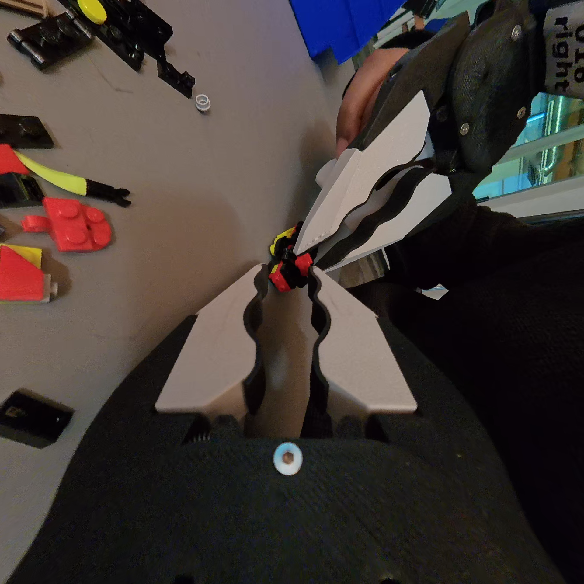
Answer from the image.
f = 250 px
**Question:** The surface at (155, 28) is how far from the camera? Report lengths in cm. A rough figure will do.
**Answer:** about 11 cm

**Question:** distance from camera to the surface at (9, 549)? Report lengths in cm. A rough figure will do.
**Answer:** about 6 cm

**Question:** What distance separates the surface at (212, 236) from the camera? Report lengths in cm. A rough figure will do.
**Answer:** about 13 cm

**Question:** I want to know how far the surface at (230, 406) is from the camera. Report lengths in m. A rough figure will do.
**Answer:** about 0.07 m

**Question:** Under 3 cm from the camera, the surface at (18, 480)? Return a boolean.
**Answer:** false

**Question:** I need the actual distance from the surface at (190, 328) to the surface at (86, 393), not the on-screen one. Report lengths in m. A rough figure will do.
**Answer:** about 0.04 m

